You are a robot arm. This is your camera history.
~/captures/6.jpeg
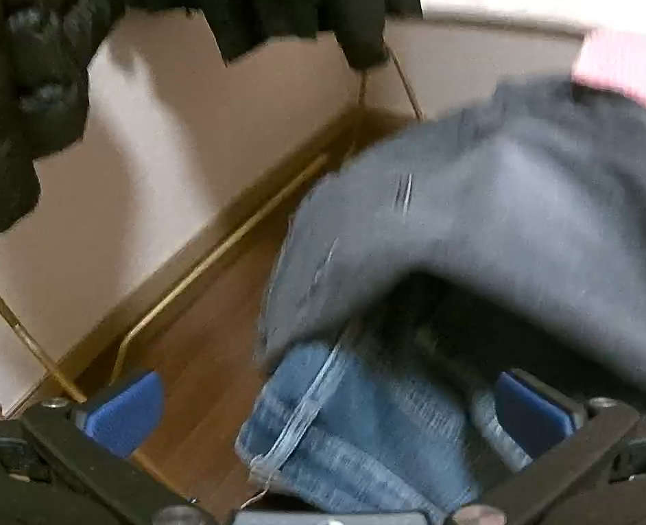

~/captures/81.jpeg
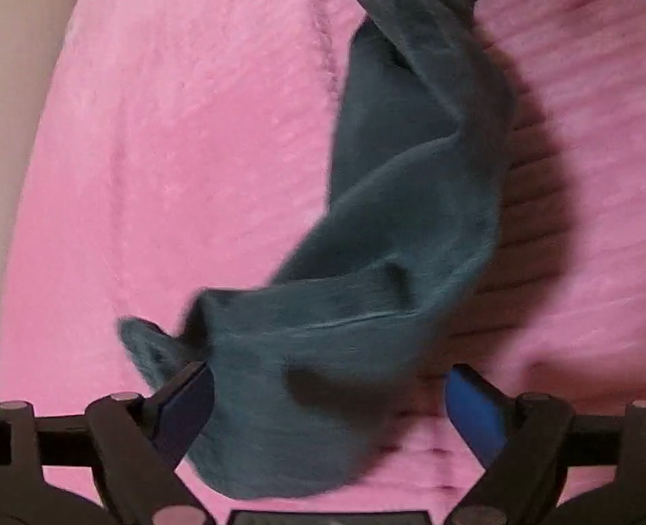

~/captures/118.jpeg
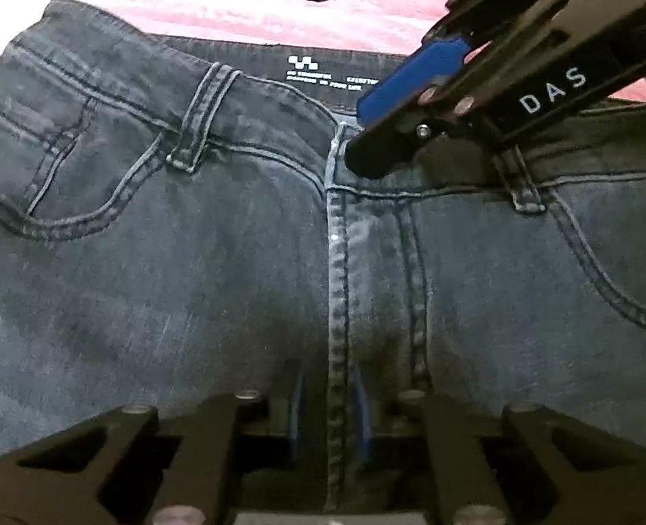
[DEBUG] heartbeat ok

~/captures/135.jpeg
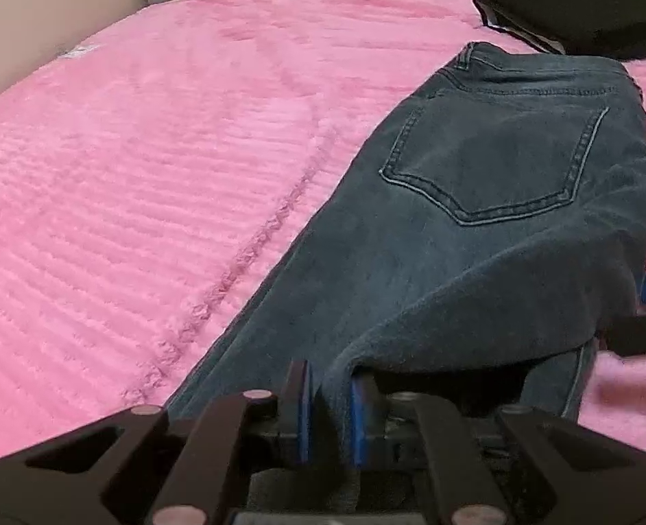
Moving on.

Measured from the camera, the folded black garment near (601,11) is 494 mm away.
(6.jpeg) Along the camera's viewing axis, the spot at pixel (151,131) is 1179 mm out.
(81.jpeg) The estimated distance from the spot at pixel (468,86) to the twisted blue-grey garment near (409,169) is 39 mm.
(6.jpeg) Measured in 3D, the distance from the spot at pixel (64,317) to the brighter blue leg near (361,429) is 1082 mm.
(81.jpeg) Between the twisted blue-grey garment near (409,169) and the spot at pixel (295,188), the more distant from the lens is the spot at pixel (295,188).
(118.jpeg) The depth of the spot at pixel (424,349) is 163 mm.
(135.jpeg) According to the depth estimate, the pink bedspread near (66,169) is 539 mm from the camera.
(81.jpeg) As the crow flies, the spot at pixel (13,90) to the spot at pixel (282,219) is 1238 mm.
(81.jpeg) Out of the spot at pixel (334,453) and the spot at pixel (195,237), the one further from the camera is the spot at pixel (195,237).
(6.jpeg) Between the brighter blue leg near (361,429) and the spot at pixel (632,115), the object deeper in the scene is the spot at pixel (632,115).
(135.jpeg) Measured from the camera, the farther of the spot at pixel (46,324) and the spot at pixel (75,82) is the spot at pixel (75,82).
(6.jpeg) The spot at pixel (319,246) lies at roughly 342 mm from the camera.
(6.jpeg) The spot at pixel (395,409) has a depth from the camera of 276 mm.
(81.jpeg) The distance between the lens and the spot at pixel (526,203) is 184 mm.
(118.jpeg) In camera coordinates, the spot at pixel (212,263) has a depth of 162 mm.
